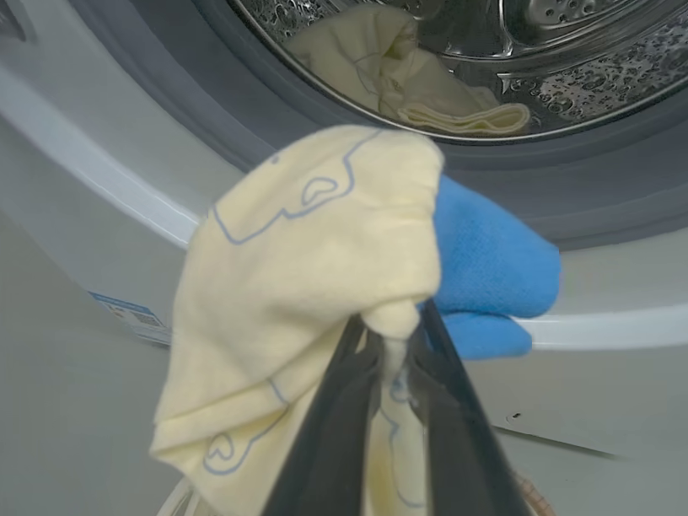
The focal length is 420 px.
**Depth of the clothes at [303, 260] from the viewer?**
9.8 cm

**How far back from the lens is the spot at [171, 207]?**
26.1 cm

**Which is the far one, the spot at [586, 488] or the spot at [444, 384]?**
the spot at [586, 488]

